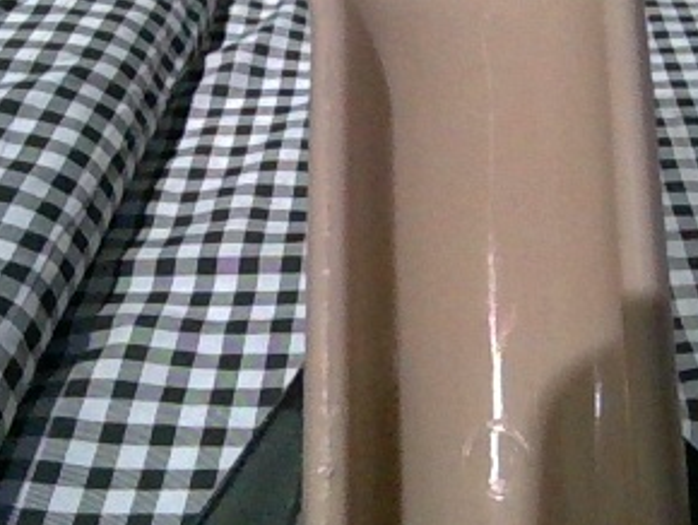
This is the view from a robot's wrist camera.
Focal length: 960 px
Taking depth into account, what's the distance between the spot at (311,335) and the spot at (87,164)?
approx. 42 centimetres
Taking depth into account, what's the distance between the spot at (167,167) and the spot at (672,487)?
approx. 50 centimetres
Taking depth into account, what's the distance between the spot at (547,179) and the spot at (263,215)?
approx. 43 centimetres
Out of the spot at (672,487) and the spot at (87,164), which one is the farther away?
the spot at (87,164)
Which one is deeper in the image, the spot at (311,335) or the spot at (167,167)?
the spot at (167,167)
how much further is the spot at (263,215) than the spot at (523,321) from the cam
approx. 43 centimetres
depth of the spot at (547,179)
approx. 9 centimetres
